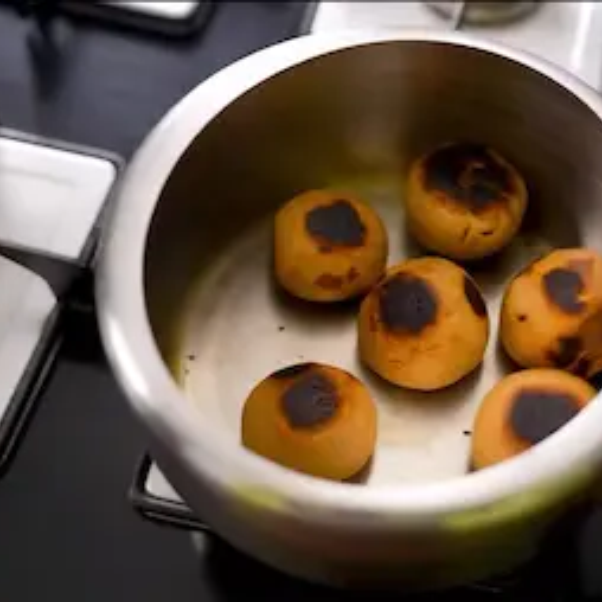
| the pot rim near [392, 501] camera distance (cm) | 65 |
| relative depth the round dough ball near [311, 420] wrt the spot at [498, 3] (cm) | -18 |
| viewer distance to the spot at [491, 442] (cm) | 73 |
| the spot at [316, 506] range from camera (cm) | 65 |
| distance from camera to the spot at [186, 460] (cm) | 66 |
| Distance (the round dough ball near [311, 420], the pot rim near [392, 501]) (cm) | 8 |
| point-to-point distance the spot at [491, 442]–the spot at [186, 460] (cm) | 12 |
